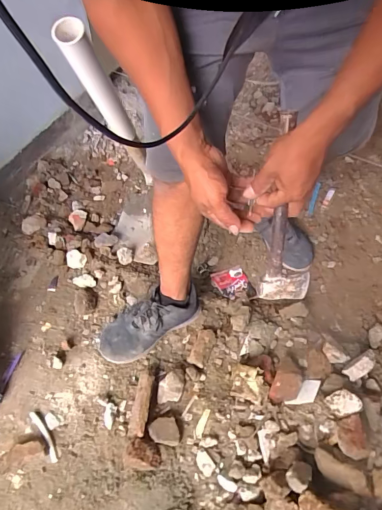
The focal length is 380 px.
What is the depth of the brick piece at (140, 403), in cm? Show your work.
Edge pixels: (148, 369), (134, 437)
Real size ≈ 14.3 cm
Size in pixels = √((148 − 134)² + (437 − 369)²) = 69 px
Distance = focal length × real size ÷ size in pixels = 380 × 14.3 ÷ 69 = 78.8 cm
